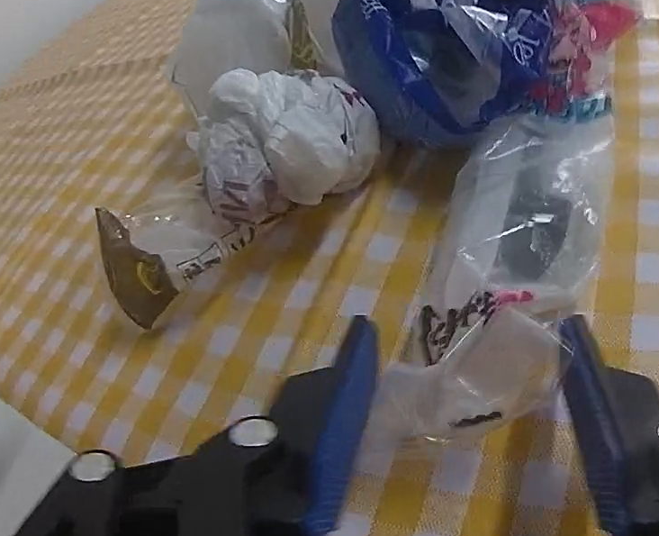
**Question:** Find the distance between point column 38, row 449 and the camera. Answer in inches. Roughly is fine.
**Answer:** Point column 38, row 449 sits about 7 inches away.

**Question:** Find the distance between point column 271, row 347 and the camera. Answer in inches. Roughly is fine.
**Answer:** Point column 271, row 347 sits about 7 inches away.

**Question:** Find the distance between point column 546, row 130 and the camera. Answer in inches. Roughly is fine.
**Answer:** Point column 546, row 130 sits about 6 inches away.

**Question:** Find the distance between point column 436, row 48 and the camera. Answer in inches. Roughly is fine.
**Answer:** Point column 436, row 48 sits about 7 inches away.

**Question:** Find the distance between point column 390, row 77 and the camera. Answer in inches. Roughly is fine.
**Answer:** Point column 390, row 77 sits about 7 inches away.

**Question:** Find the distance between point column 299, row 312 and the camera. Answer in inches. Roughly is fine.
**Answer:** Point column 299, row 312 sits about 7 inches away.

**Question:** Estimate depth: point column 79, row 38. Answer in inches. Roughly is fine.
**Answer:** Its depth is about 22 inches.

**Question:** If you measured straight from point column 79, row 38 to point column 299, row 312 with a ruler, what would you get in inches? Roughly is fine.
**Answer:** Around 22 inches, point to point.

